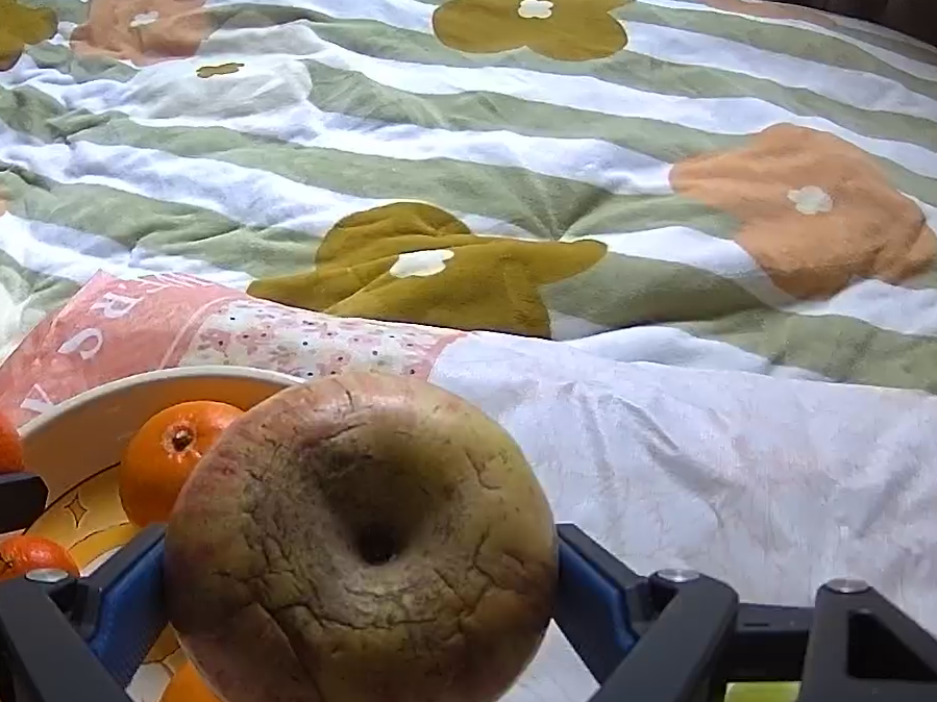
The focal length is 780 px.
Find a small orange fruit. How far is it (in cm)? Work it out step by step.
Pixel: (177, 437)
Edges: (125, 510), (205, 401)
Span in pixels = √((205 − 125)² + (510 − 401)²) = 135 px
Physical span ≈ 4.8 cm
Depth = focal length × physical span / span in pixels = 780 × 4.8 / 135 = 27.7 cm
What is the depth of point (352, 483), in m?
0.112
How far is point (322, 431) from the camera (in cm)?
11.5
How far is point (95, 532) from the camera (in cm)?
28.2
